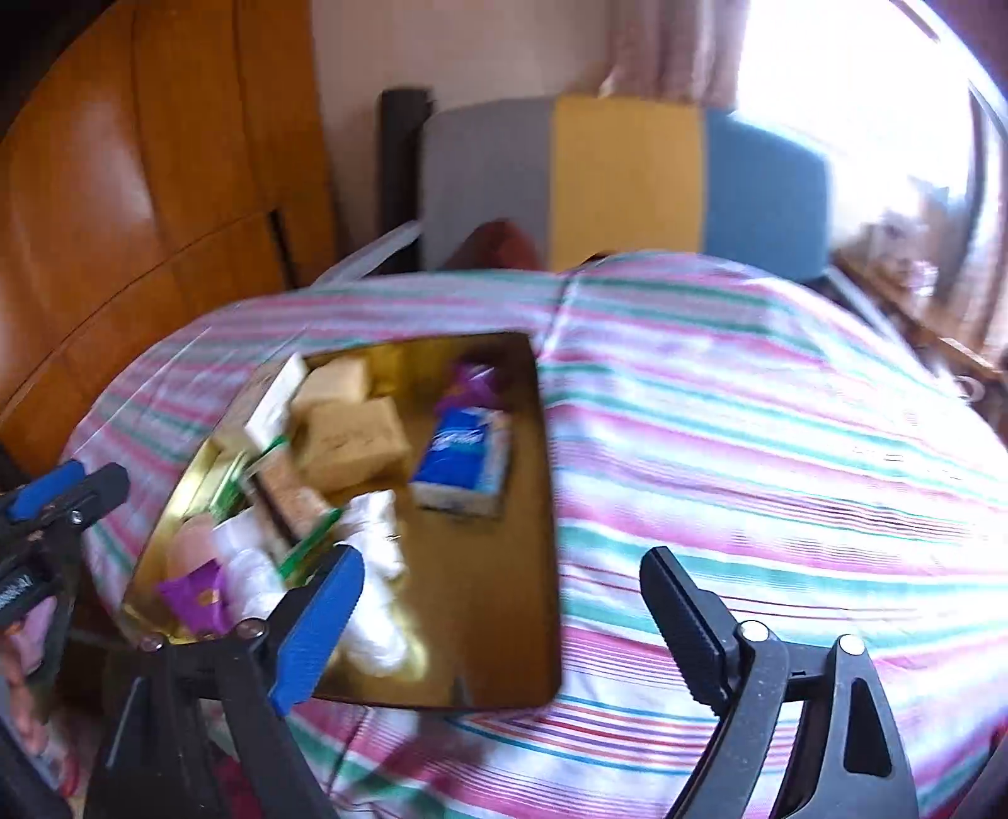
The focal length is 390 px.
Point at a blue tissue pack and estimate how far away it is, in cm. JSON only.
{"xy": [460, 473], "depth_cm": 23.7}
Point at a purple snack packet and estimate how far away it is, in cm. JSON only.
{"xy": [194, 598], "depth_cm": 16.1}
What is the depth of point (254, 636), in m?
0.063
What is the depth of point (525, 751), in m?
0.144
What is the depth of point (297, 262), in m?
1.122
